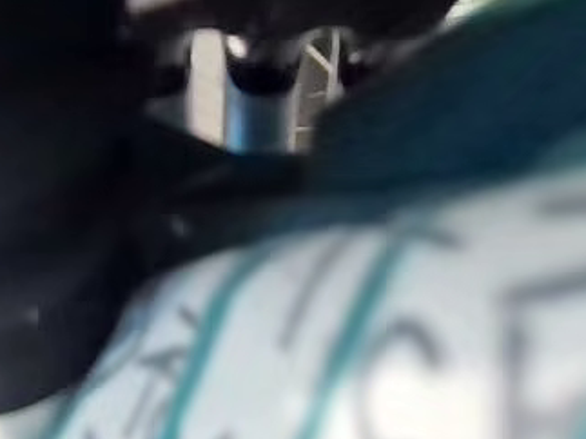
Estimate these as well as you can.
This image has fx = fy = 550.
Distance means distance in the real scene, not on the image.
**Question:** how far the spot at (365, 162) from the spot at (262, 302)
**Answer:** 31mm

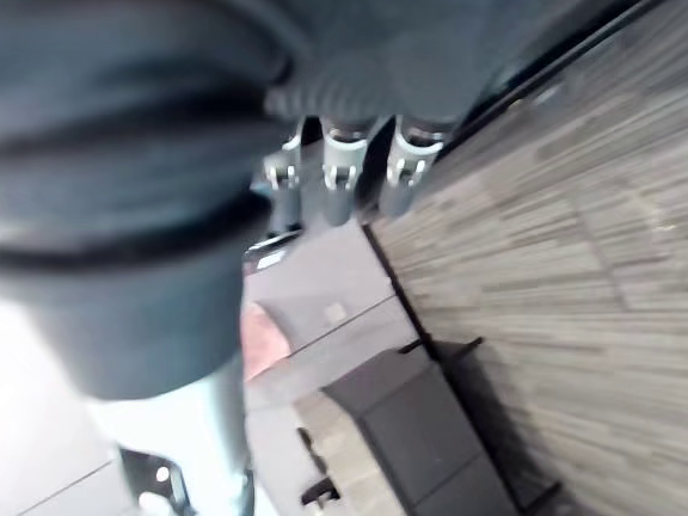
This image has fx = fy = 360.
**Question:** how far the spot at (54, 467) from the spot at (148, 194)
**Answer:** 1531mm

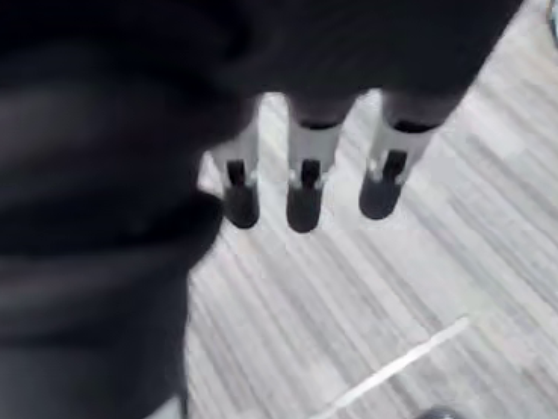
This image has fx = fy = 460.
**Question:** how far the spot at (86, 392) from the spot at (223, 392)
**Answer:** 561mm

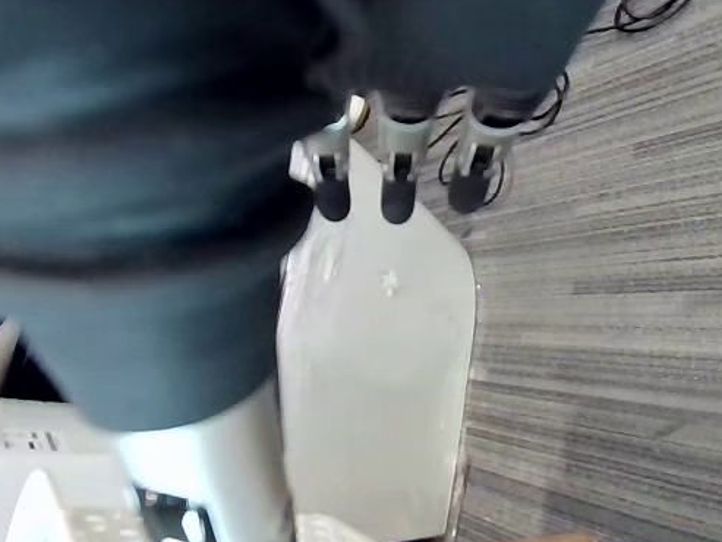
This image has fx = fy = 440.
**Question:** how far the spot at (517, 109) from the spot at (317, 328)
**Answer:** 499mm

